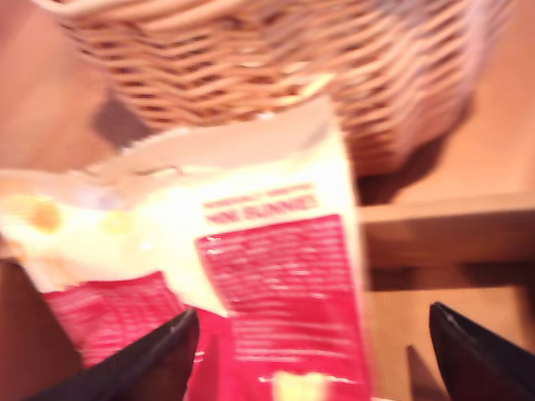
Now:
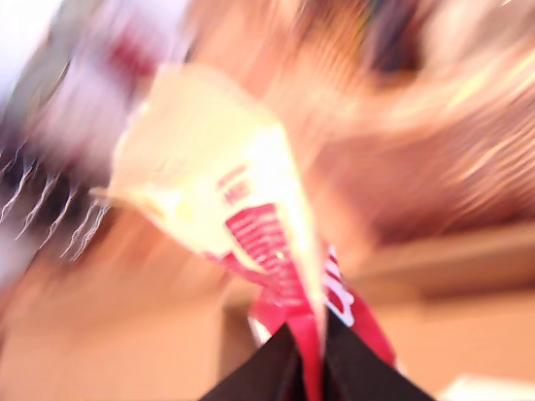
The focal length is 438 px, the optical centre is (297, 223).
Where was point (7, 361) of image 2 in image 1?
out of view
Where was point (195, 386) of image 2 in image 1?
out of view
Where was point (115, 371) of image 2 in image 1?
out of view
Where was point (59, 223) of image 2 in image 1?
out of view
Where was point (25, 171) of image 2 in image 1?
out of view
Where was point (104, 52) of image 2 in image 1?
out of view
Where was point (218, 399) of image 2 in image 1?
on the gripper
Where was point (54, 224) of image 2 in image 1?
out of view
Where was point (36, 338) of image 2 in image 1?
out of view
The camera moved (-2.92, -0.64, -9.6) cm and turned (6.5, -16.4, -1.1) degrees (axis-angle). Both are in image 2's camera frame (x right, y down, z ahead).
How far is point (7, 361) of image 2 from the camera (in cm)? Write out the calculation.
Match in image 1: out of view, so can't triangulate
Estimated depth ~ 38.6 cm
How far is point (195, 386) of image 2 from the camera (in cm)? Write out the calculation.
Match in image 1: out of view, so can't triangulate
Estimated depth ~ 27.4 cm
